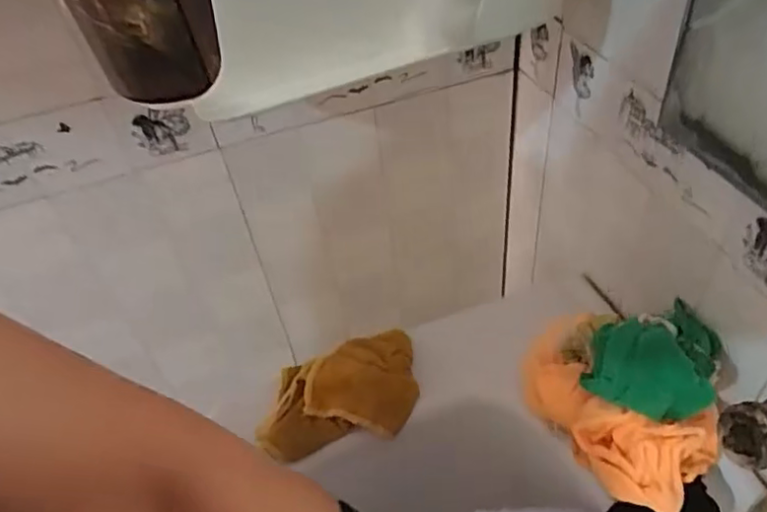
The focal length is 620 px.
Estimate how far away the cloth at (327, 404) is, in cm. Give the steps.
Endpoints: (255, 435), (419, 392)
Physical size ≈ 14.9 cm
Size in the image = √((419 - 255)² + (435 - 392)²) = 170 px
Depth = focal length × physical size / size in the image = 620 × 14.9 / 170 = 54.3 cm
